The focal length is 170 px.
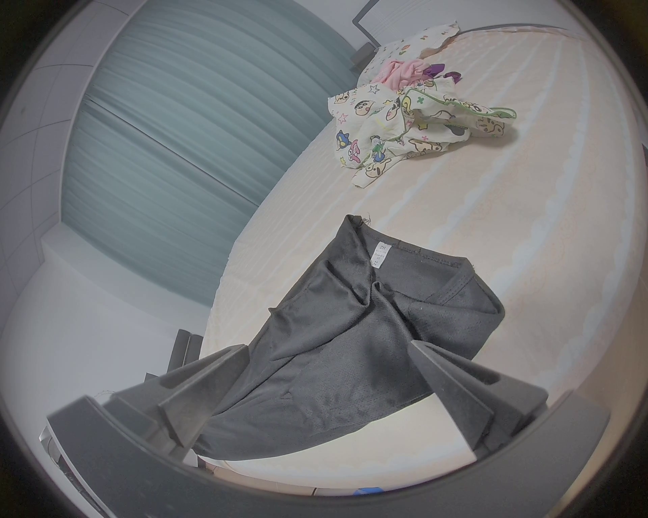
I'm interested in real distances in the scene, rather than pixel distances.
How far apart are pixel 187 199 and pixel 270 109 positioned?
110.8 centimetres

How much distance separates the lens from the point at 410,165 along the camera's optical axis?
0.234 metres

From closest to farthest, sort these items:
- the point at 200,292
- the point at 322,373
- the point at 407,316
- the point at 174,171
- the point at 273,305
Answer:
the point at 407,316 < the point at 322,373 < the point at 273,305 < the point at 174,171 < the point at 200,292

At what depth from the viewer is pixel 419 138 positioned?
0.617ft

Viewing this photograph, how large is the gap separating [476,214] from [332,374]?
20.5cm

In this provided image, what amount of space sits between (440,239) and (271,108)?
1.632 m

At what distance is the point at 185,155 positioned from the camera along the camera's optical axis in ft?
3.695

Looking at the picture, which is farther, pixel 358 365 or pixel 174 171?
pixel 174 171

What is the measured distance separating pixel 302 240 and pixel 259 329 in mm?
210

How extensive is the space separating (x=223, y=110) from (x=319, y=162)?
4.008 feet

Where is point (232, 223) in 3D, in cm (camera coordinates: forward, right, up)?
(162.0, -92.5, 35.6)

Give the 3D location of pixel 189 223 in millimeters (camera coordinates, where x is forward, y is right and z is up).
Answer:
(1491, -1377, 361)

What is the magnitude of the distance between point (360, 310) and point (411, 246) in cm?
8.6

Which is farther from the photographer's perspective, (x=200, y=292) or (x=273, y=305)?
(x=200, y=292)

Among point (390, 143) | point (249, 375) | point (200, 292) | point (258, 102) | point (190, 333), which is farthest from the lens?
point (200, 292)

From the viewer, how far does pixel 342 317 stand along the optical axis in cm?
18.1

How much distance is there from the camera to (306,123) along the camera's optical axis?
49.37 inches

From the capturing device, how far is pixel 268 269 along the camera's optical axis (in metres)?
0.459

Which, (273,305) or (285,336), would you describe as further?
(273,305)

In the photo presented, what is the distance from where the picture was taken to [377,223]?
233mm

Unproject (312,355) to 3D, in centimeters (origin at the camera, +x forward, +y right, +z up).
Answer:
(18.9, -1.4, -11.3)

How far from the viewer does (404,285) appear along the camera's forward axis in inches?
6.26

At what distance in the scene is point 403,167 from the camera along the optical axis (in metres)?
0.244
